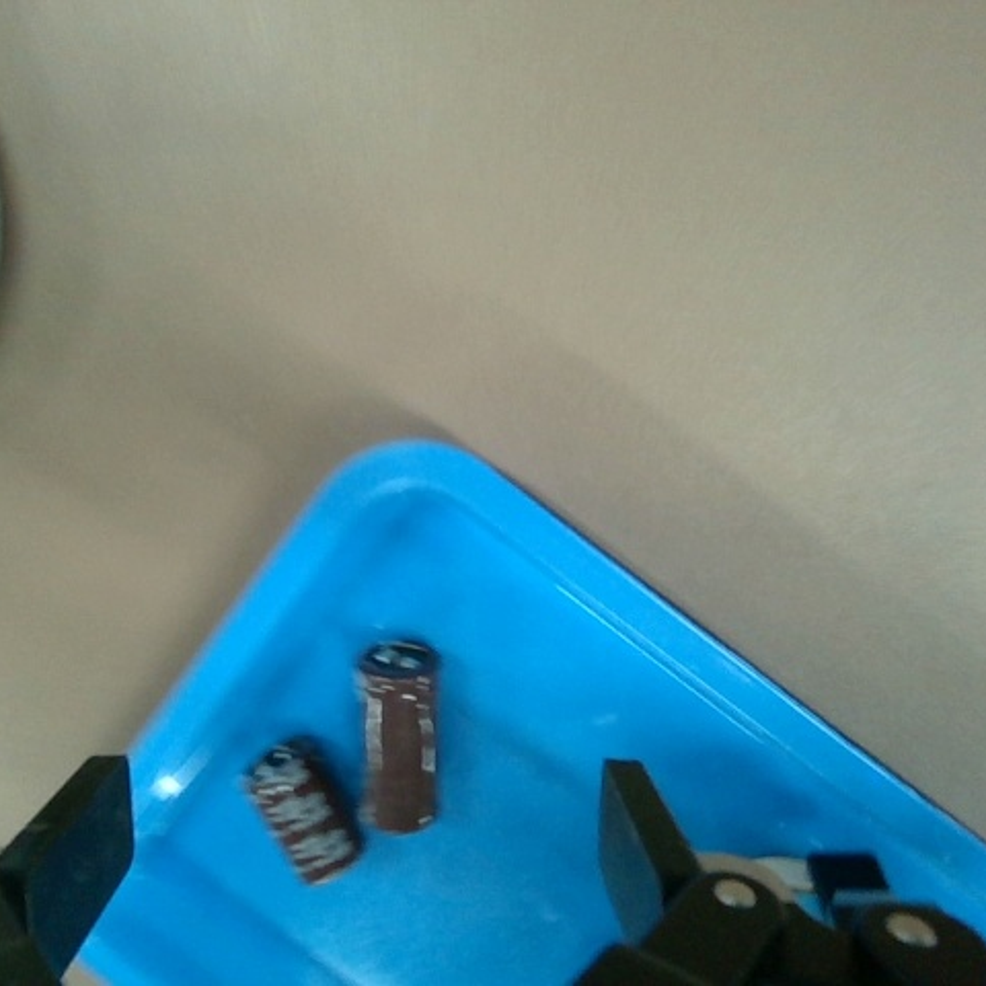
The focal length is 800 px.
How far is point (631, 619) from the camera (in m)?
0.242
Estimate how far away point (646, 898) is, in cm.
11.9
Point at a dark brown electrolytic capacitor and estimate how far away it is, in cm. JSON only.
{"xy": [292, 789], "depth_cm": 28.1}
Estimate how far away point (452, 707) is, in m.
0.291
